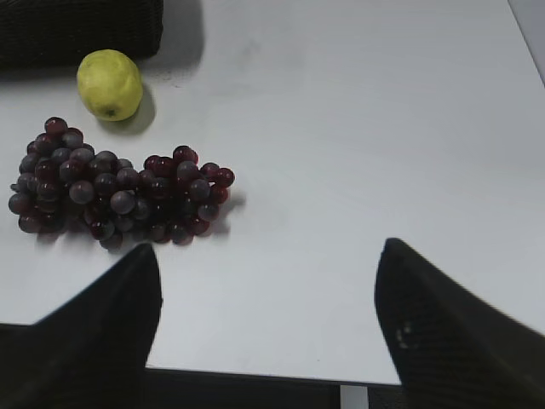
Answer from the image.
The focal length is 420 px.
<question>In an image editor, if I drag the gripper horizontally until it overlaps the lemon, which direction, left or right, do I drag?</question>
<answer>left</answer>
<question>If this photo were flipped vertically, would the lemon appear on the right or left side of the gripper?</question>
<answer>left</answer>
